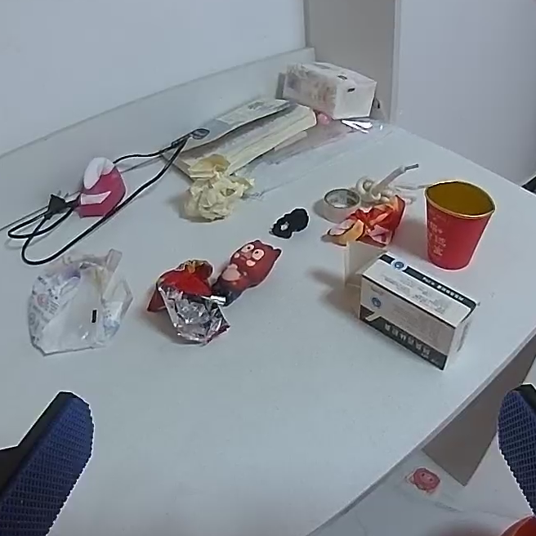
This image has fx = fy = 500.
1. Claim one: the red figurine sits left of the red paper cup. Claim two: the red figurine sits right of the red paper cup. Which claim is false, the second claim or the first claim?
the second claim
2. Which of the red figurine or the red paper cup could be slid left, as the camera sees it, without getting any closer to the other?
the red figurine
